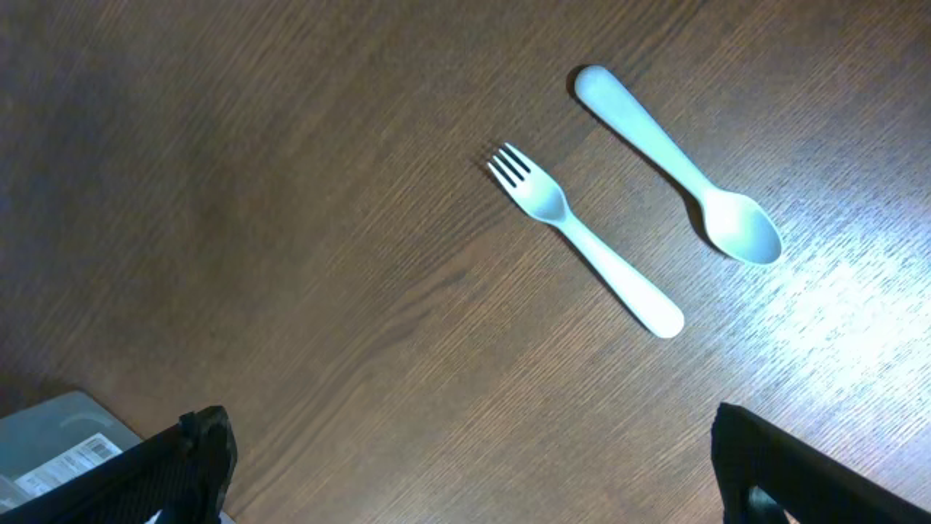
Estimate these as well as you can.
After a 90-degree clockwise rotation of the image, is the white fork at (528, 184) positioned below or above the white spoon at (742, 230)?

above

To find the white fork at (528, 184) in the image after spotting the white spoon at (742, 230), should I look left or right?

left

